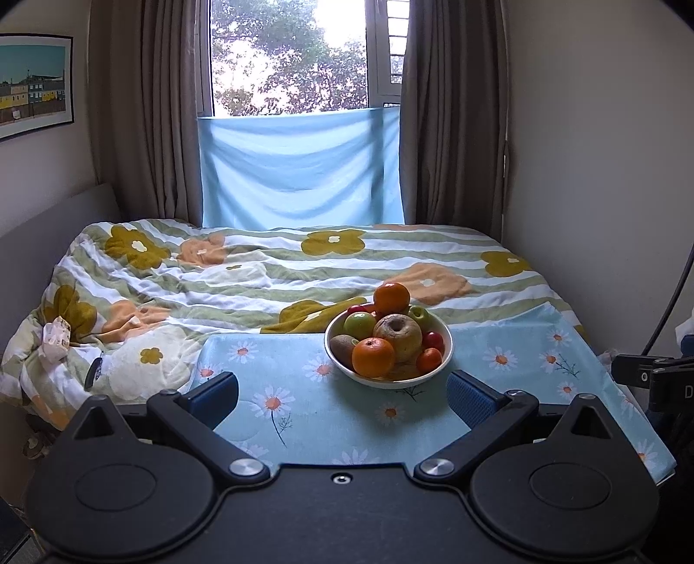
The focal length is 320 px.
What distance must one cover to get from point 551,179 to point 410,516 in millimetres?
1407

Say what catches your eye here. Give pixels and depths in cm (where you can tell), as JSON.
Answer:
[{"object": "brownish apple", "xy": [398, 332], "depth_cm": 44.6}, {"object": "white bowl", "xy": [443, 354], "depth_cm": 47.2}, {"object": "light-blue daisy cloth", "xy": [282, 391], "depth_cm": 44.0}, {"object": "crumpled packet", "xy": [55, 336]}]

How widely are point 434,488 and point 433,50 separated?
168.4 centimetres

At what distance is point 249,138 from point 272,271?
0.867 meters

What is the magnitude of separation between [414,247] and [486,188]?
24.89 inches

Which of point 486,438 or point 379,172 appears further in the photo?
point 379,172

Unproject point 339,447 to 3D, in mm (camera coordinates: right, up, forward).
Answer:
(-3, -174, 360)

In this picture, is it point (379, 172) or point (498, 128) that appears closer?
point (498, 128)

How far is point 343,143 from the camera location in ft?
5.084

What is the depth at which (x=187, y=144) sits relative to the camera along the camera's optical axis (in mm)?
1382

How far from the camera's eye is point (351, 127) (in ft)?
4.938

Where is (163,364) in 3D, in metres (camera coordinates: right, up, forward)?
(-0.457, -0.162, 0.730)

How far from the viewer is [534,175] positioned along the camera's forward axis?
116.2cm

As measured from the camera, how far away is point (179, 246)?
52.51 inches

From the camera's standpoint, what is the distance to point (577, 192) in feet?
2.951

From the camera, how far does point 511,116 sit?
122.9 cm

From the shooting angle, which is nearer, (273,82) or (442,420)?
(442,420)

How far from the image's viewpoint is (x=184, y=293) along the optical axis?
1.054 m
